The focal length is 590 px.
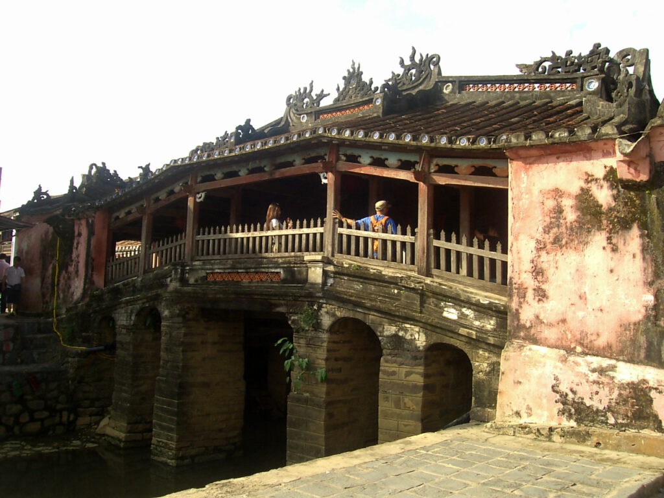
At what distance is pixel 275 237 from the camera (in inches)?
411

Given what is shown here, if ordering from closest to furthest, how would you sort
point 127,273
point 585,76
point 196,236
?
1. point 585,76
2. point 196,236
3. point 127,273

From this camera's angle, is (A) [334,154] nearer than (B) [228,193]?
Yes

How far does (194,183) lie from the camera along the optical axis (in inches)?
477

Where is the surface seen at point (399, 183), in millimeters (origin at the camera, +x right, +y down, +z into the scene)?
(1400, -1346, 12219)

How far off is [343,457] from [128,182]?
11.3 m

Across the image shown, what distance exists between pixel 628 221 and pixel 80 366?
509 inches

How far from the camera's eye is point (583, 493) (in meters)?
4.50

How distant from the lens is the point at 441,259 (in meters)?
8.25

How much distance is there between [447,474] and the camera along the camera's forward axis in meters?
4.93

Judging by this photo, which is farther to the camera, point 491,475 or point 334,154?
point 334,154

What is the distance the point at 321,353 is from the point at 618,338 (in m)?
4.42

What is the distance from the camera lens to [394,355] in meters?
8.38

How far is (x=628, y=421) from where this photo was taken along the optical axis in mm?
5984

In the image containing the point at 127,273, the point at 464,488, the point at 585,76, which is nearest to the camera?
the point at 464,488

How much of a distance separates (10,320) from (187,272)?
705cm

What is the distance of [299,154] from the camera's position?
10.1m

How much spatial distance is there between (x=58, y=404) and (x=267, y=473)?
11129 millimetres

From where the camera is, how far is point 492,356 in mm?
7340

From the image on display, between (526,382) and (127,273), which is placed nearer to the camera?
(526,382)

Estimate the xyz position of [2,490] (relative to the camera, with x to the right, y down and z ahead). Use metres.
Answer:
(-5.93, 4.34, 10.64)

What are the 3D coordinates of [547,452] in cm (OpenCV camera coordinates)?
(213, 201, 584)

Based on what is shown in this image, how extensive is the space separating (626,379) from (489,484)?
232 centimetres
